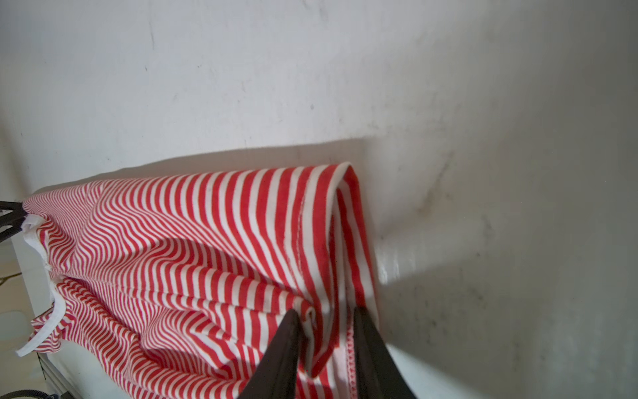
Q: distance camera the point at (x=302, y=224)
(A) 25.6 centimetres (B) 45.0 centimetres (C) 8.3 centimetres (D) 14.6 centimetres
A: (C) 8.3 centimetres
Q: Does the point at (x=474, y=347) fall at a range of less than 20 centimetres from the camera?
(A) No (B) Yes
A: (B) Yes
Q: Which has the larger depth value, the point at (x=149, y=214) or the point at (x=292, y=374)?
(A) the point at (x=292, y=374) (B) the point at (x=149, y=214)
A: (B) the point at (x=149, y=214)
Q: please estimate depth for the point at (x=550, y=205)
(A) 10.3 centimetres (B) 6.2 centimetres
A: (B) 6.2 centimetres
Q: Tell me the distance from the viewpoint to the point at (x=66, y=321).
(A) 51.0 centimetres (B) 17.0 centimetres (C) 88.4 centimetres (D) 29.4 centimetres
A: (D) 29.4 centimetres
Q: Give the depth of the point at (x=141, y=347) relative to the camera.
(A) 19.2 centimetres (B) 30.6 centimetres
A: (A) 19.2 centimetres
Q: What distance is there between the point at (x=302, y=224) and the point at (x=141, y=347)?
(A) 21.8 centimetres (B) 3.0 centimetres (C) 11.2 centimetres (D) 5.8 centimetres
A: (A) 21.8 centimetres
